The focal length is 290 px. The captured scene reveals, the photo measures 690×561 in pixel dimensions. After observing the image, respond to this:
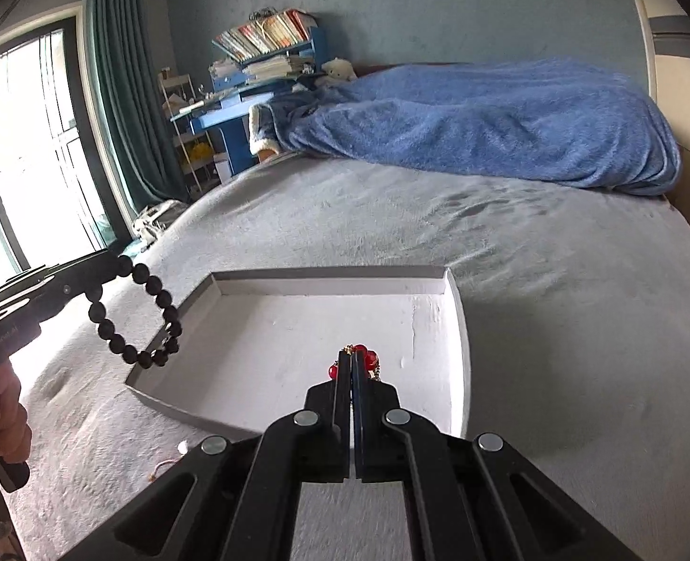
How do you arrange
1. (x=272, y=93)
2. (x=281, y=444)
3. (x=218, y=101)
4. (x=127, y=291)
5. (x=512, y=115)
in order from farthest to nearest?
(x=218, y=101)
(x=272, y=93)
(x=512, y=115)
(x=127, y=291)
(x=281, y=444)

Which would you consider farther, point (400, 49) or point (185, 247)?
point (400, 49)

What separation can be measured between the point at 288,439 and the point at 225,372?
221mm

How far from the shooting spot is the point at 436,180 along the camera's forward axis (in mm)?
620

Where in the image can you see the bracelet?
(136, 311)

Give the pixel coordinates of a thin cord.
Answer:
[167, 468]

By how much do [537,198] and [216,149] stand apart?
210.7 centimetres

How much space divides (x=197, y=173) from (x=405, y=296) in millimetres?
2109

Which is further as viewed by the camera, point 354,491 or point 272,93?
point 272,93

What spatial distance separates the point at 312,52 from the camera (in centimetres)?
117.8

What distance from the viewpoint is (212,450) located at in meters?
0.060

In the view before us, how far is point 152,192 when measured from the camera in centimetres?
154.7

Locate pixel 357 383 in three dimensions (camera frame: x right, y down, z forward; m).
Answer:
(0.004, 0.036, 0.097)

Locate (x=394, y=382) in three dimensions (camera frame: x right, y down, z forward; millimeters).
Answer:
(40, 81, 222)

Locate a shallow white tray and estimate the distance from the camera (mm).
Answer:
(275, 330), 295 mm

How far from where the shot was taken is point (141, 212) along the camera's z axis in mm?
1522

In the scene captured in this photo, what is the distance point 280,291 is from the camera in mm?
338

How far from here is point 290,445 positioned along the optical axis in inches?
2.52

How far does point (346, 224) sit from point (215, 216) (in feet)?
1.032

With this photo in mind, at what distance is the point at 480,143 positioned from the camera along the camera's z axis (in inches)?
25.32
